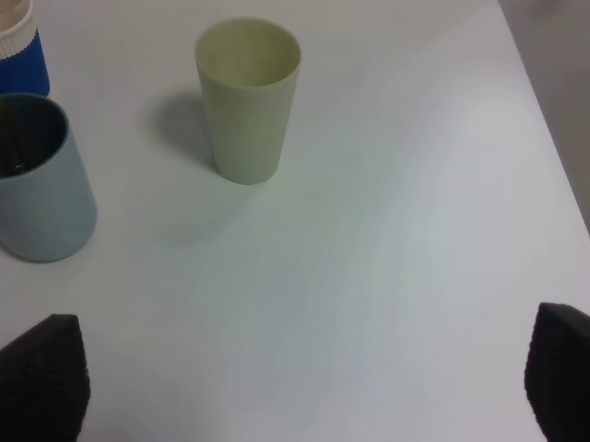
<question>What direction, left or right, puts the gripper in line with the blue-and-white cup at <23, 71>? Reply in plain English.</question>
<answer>Left, I think.</answer>
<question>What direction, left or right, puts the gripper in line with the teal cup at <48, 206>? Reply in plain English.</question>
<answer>Left, I think.</answer>
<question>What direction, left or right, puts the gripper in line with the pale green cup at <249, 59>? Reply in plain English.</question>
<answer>Left, I think.</answer>
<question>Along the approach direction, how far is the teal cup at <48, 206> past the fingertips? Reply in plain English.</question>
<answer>Around 22.1cm to go.</answer>
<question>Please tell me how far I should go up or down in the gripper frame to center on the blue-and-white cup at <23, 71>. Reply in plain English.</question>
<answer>The blue-and-white cup at <23, 71> is 1.8cm up.</answer>
